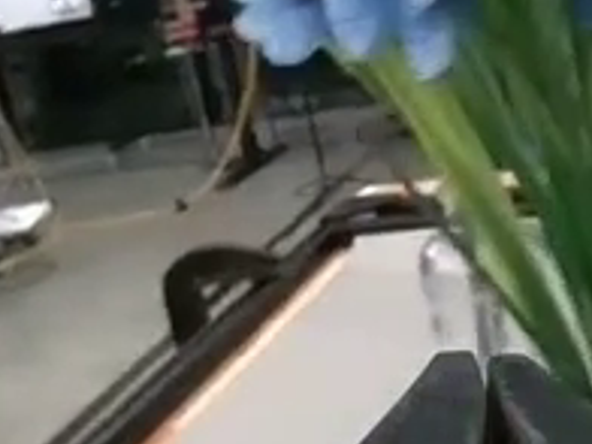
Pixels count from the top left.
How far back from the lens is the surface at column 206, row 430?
~565 millimetres
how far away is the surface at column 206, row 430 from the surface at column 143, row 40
~4528 millimetres
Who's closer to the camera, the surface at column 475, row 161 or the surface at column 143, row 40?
the surface at column 475, row 161
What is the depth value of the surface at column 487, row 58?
~174 millimetres
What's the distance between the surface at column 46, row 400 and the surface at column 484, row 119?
~2905 millimetres
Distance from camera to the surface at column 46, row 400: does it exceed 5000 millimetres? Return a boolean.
false
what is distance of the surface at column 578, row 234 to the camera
~176 millimetres
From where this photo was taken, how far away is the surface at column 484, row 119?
~179 millimetres
